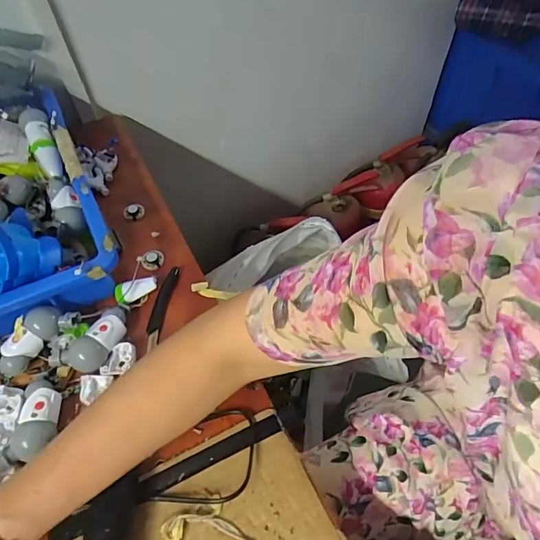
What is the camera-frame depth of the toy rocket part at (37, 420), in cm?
39.2
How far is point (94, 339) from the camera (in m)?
0.424
